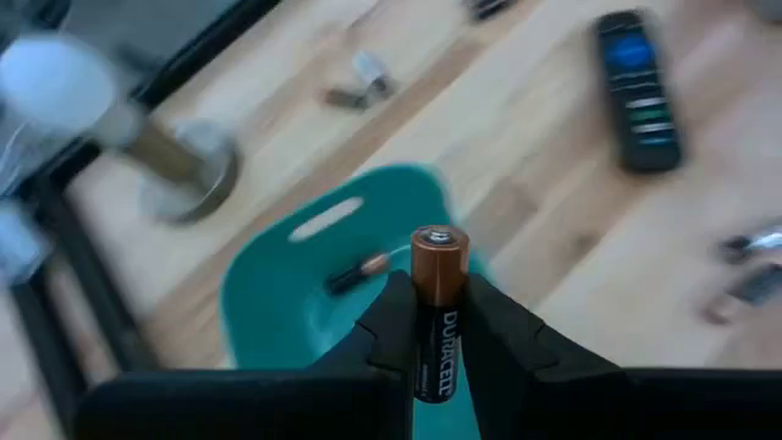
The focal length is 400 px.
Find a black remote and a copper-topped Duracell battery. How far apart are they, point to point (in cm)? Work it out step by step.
Black remote: pixel (644, 126), depth ≈ 26.9 cm
Copper-topped Duracell battery: pixel (441, 242), depth ≈ 9.5 cm
Offset across the image ≈ 17.5 cm
Depth offset = 26.9 - 9.5 = 17.4 cm
Straight-line distance = √(offset across the image² + depth offset²) = √(17.5² + 17.4²) = 24.7 cm
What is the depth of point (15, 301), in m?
0.336
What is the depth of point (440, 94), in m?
0.339
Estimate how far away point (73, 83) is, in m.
0.245
